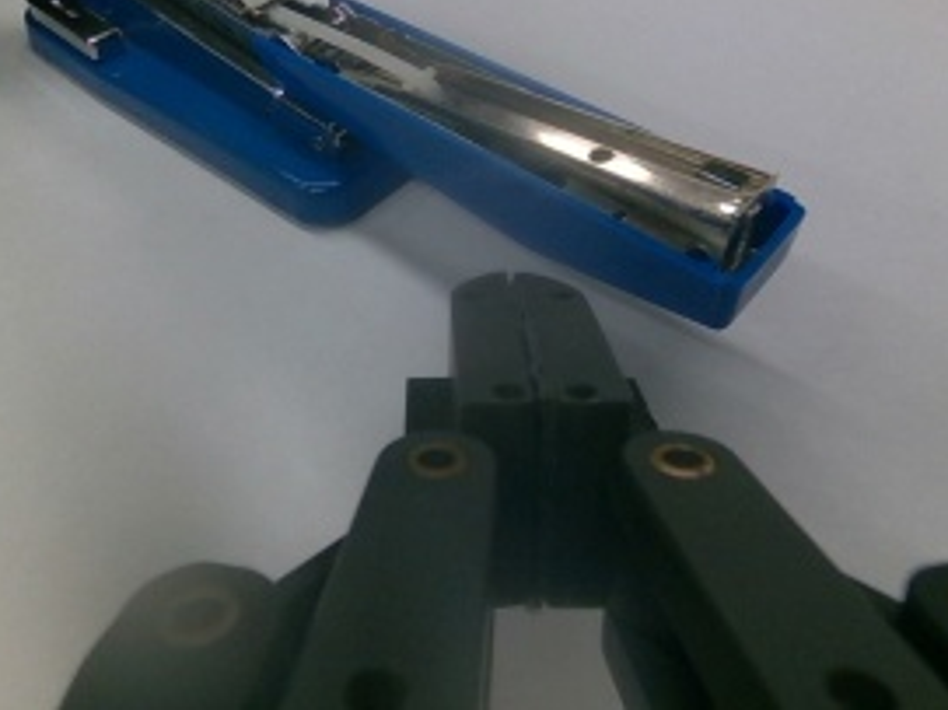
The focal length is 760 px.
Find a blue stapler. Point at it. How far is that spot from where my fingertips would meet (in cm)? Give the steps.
Where the fingertips would meet: pixel (503, 333), depth: about 11.2 cm
Blue stapler: pixel (313, 96), depth: about 16.0 cm
Ahead = object depth - fingertip depth = 16.0 - 11.2 = 4.8 cm
Right of the fingertips: about -3.6 cm
Down from the fingertips: about -4.7 cm
Distance = sqrt(ahead^2 + right^2 + down^2) = sqrt(4.8^2 + (-3.6)^2 + (-4.7)^2) = 7.6 cm
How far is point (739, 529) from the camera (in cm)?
5.8
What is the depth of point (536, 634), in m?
0.106
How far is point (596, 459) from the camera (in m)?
0.072
